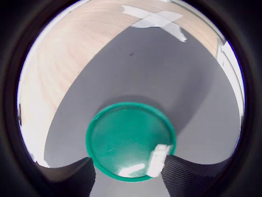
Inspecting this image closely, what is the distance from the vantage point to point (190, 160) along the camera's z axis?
9.5cm

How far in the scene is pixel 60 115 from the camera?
11.2 cm

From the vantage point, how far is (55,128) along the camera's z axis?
0.365ft

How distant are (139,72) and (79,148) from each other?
0.343 feet

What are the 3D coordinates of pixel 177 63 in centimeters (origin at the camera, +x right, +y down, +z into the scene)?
(4.7, -3.9, 10.6)

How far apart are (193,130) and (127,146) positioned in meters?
0.068

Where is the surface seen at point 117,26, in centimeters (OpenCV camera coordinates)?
(-1.9, -9.8, 11.7)

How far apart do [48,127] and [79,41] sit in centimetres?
13.2

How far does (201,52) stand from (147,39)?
74 mm

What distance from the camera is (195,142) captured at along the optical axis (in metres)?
0.097

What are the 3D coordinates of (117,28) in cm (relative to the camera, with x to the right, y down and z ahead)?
(-1.8, -9.3, 11.6)

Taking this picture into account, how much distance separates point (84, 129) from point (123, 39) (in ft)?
0.350

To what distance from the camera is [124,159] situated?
100 millimetres

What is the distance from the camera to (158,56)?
0.108 meters

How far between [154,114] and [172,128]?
20 millimetres

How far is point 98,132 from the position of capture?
103mm

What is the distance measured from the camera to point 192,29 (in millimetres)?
109

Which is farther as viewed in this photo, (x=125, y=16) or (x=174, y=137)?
(x=125, y=16)

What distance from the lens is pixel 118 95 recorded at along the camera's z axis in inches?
4.24
